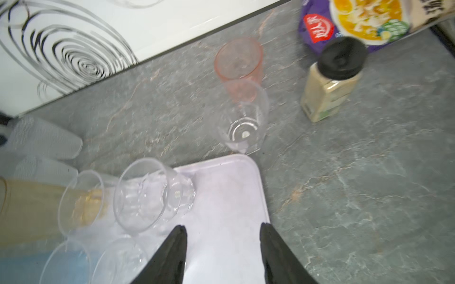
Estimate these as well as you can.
Query: The dark cap at 343,55 lands on which side, left or right, if the image is flipped top-to-bottom?
Result: right
Query: If you guide a person sharing the camera's view toward the dark cap at 343,55 by clock directions, with 12 straight ahead, is it closer to 9 o'clock or 3 o'clock?
Result: 3 o'clock
